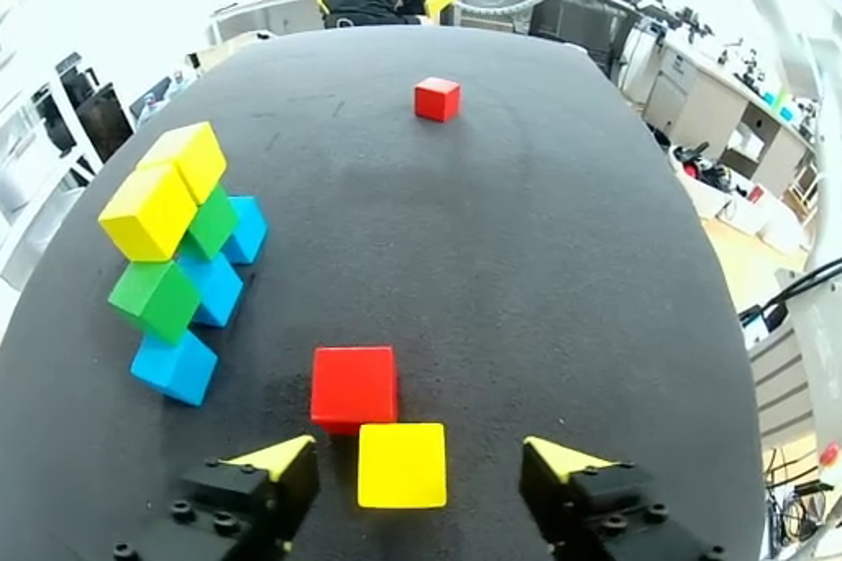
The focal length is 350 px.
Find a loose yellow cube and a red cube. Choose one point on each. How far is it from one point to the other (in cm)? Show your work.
Loose yellow cube: pixel (402, 466), depth ~ 11.0 cm
Red cube: pixel (355, 386), depth ~ 12.5 cm
Gap in the image plane ~ 3.1 cm
Depth gap = 12.5 - 11.0 = 1.5 cm
Straight-line distance = sqrt(gap in the image plane**2 + depth gap**2) = sqrt(3.1**2 + 1.5**2) = 3.4 cm
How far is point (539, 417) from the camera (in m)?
0.15
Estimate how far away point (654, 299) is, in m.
0.18
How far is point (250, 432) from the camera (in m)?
0.14
